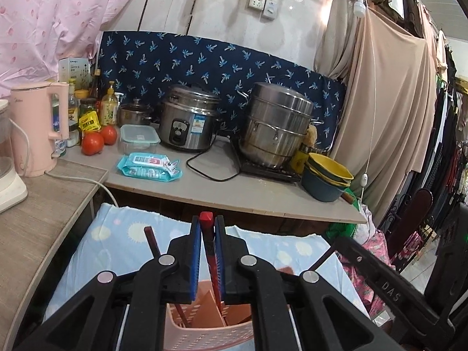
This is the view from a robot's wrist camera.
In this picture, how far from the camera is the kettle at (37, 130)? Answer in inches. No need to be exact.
14 inches or so.
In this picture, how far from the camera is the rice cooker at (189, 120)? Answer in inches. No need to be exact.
30 inches or so.
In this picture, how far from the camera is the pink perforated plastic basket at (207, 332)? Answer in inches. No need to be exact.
6 inches or so.
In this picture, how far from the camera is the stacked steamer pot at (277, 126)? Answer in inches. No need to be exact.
28 inches or so.
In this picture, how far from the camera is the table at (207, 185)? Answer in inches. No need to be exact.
25 inches or so.
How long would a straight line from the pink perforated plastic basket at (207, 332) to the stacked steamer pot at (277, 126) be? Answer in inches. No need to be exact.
Just about 27 inches.
